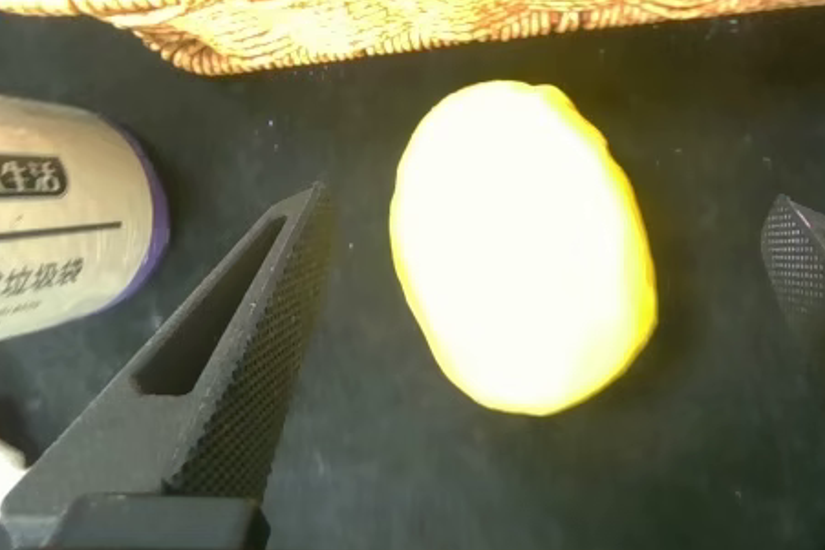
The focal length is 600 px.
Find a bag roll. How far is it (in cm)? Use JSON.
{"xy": [22, 245], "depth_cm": 13.1}
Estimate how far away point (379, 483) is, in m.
0.183
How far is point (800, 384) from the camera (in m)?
0.171
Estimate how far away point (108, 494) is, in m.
0.065
